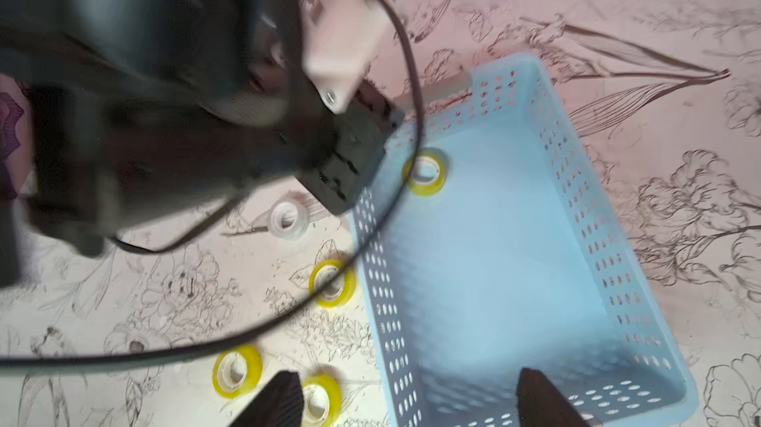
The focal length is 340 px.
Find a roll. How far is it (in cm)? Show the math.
Location: (237, 372)
Edge pixels: (213, 382), (261, 361)
Size in the image = sqrt((261 - 213)^2 + (382 - 361)^2) = 52 px
Actual size: about 5.4 cm
Depth = focal length * actual size / size in the image = 340 * 5.4 / 52 = 35.3 cm
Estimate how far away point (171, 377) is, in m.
0.395
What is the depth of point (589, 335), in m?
0.317
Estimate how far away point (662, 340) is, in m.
0.240
